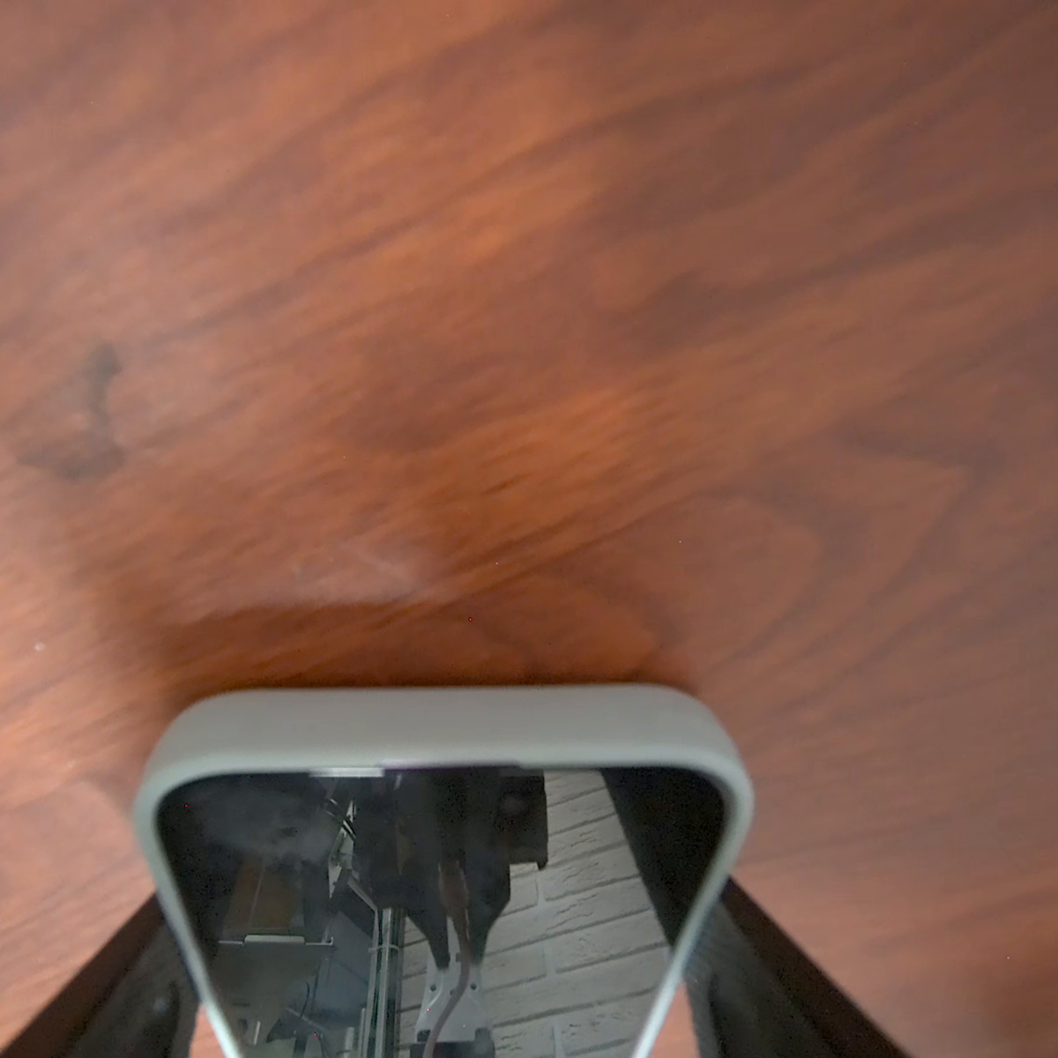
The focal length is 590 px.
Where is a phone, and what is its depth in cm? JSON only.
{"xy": [441, 868], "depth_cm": 7.8}
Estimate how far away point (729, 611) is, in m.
0.068
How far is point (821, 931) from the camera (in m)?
0.105
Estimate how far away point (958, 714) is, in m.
0.077
